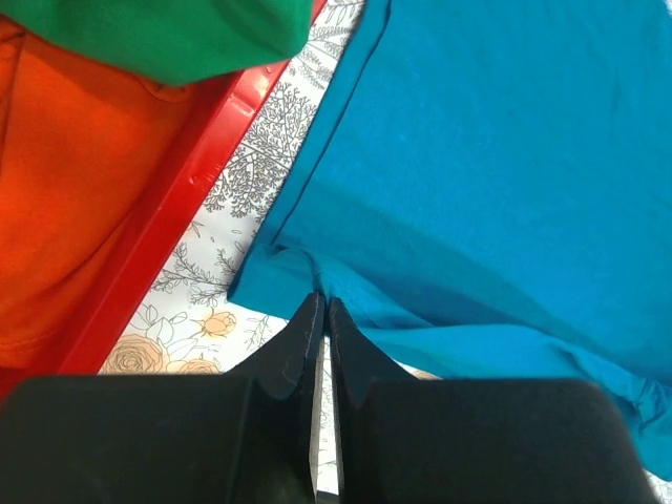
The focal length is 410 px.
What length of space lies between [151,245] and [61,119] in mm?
71

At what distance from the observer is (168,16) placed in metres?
0.129

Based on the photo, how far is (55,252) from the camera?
0.593ft

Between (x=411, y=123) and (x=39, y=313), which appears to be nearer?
(x=39, y=313)

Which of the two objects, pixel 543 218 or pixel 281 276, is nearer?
pixel 281 276

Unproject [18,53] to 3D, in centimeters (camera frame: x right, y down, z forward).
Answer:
(-11.7, -7.7, 15.5)

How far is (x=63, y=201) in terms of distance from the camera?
0.587ft

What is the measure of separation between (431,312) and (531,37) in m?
0.196

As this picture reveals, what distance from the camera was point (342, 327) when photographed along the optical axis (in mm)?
108

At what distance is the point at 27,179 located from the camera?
0.171 m

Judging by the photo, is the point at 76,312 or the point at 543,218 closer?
the point at 76,312

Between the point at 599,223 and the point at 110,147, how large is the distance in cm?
35.6

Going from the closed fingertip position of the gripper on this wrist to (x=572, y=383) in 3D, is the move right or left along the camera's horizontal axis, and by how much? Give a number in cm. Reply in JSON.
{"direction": "right", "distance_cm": 2.1}

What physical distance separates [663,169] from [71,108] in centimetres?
42.1

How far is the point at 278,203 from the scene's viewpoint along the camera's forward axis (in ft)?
0.799

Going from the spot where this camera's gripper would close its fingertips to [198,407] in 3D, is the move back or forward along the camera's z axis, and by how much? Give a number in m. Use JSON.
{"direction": "back", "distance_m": 0.118}

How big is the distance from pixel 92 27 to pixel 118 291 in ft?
0.299

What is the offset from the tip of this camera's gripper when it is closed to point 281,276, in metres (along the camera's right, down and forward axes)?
(-0.027, -0.005, 0.108)

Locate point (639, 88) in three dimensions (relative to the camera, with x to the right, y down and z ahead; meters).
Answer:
(0.230, -0.123, 0.300)

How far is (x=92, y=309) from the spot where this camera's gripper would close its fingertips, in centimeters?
9.0

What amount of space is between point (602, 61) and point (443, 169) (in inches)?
5.44

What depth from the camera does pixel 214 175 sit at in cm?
15.1

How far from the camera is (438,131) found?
261 millimetres

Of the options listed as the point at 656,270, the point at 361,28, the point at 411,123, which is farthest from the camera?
the point at 656,270

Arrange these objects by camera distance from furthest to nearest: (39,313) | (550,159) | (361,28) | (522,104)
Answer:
(550,159) → (522,104) → (361,28) → (39,313)

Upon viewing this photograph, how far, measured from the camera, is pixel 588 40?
273mm

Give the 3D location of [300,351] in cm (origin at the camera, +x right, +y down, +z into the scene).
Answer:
(-0.6, 2.1, 9.2)
